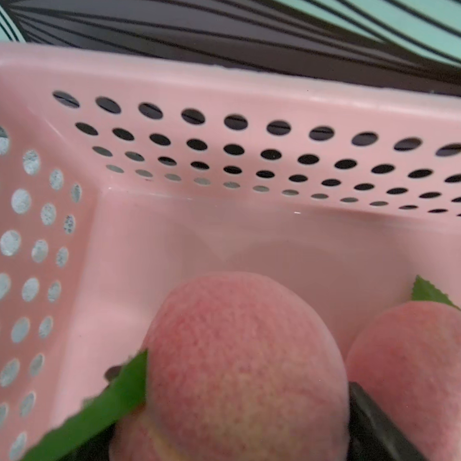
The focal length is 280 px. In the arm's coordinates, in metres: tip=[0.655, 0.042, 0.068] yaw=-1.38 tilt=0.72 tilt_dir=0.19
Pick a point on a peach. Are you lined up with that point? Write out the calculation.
Peach: at (245, 413)
Where the gripper would land, going straight down: (230, 395)
Error right in the picture ≈ 0.004 m
Error up in the picture ≈ 0.004 m
Picture right, in the arm's axes = (cos(yaw), sin(yaw)) = (cos(-1.38), sin(-1.38)) = (0.190, -0.982)
Picture up, in the arm's axes = (-sin(yaw), cos(yaw)) = (0.982, 0.190)
Move = error right * picture right + error up * picture up = 0.004 * (0.190, -0.982) + 0.004 * (0.982, 0.190) = (0.005, -0.003) m
Goal = tip + move = (0.655, 0.042) + (0.005, -0.003) = (0.660, 0.039) m
Length of the move = sqrt(0.005^2 + (-0.003)^2) = 0.006 m
Lined up (within 0.02 m)? 0.006 < 0.02, so yes
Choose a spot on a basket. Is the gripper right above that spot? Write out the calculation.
Basket: at (159, 173)
Where the gripper would land, going straight down: (230, 395)
Error right in the picture ≈ -0.034 m
Error up in the picture ≈ 0.087 m
Picture right, in the arm's axes = (cos(yaw), sin(yaw)) = (cos(-1.38), sin(-1.38)) = (0.190, -0.982)
Picture up, in the arm's axes = (-sin(yaw), cos(yaw)) = (0.982, 0.190)
Move = error right * picture right + error up * picture up = -0.034 * (0.190, -0.982) + 0.087 * (0.982, 0.190) = (0.079, 0.050) m
Goal = tip + move = (0.655, 0.042) + (0.079, 0.050) = (0.734, 0.092) m
Length of the move = sqrt(0.079^2 + 0.050^2) = 0.093 m
Lined up (within 0.02 m)? 0.093 >= 0.02, so no
